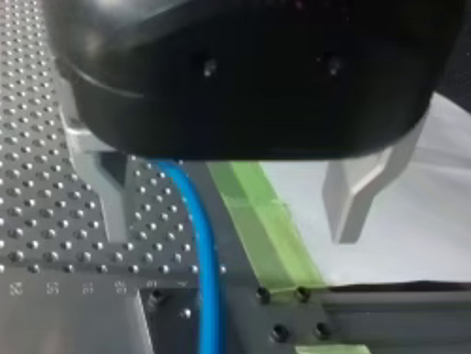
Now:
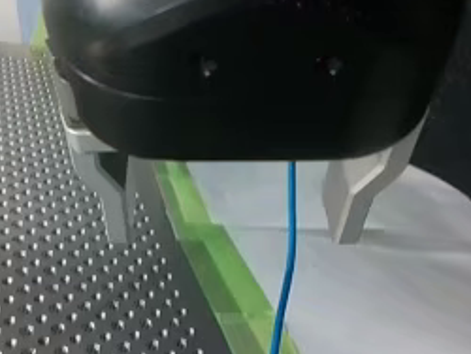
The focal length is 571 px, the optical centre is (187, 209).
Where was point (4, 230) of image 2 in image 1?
[22, 107]
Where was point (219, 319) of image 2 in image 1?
[226, 201]
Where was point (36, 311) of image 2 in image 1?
[53, 178]
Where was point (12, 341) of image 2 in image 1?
[30, 201]
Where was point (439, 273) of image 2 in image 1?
[441, 184]
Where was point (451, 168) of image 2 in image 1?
[462, 91]
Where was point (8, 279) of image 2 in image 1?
[26, 149]
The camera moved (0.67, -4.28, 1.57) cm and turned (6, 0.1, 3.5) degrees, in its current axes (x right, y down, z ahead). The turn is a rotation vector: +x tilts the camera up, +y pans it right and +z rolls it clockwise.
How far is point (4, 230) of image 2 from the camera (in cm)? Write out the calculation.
Same point in image 1: (22, 107)
Lens distortion: small
Corrected for the turn = (22, 107) rotated by (-6, -0.1, -3.5) degrees = (19, 178)
Disparity in y = 178 - 230 = -52 px
Pixels from centre = 178 - 209 = -31 px
Depth = (focal length * move down - pixels from centre * move ahead) / disparity = (571 * (-4.28) - (-31) * 1.57) / (-52) = (-2443.88 - (-48.67)) / (-52) = -2395.21 / (-52) = 46.1 cm
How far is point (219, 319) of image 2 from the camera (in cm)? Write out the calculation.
Same point in image 1: (226, 201)
Lens distortion: small
Corrected for the turn = (226, 201) rotated by (-6, -0.1, -3.5) degrees = (226, 259)
Disparity in y = 259 - 319 = -60 px
Pixels from centre = 259 - 209 = 50 px
Depth = (focal length * move down - pixels from centre * move ahead) / disparity = (571 * (-4.28) - 50 * 1.57) / (-60) = (-2443.88 - 78.5) / (-60) = -2522.38 / (-60) = 42.0 cm
